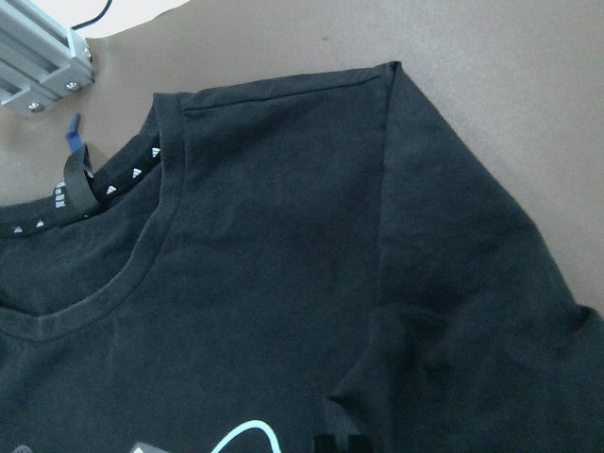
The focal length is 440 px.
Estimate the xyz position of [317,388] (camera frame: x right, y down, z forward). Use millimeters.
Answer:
(7, 83, 222)

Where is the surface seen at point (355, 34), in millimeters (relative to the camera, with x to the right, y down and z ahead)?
(31, -115, 263)

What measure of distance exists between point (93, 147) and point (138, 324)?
12.7 centimetres

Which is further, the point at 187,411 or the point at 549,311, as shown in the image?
the point at 187,411

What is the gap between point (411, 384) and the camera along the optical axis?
205 mm

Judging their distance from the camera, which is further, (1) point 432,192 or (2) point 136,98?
(2) point 136,98

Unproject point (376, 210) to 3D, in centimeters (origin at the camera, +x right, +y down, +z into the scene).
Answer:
(3.8, -0.7, 23.0)

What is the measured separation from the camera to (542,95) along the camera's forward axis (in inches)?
8.90

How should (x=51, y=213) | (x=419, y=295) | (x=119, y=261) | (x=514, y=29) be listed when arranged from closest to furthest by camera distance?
(x=419, y=295), (x=514, y=29), (x=119, y=261), (x=51, y=213)

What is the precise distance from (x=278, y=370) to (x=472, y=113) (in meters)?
0.171

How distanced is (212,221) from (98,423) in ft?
0.439

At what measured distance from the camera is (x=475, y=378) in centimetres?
19.7

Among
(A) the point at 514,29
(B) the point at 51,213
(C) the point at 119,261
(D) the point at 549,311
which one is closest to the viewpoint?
(D) the point at 549,311

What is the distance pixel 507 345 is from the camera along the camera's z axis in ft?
0.617

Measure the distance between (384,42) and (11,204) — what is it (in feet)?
0.900

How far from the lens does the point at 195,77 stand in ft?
0.940

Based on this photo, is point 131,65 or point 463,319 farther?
point 131,65

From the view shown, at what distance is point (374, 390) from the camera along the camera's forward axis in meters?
0.206

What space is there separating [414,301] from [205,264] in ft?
0.391

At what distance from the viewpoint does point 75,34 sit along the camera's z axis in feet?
0.952

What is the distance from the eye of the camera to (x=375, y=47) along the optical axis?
0.258 meters

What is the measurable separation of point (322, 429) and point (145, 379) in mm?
105

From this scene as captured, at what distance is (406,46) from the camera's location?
9.94 inches
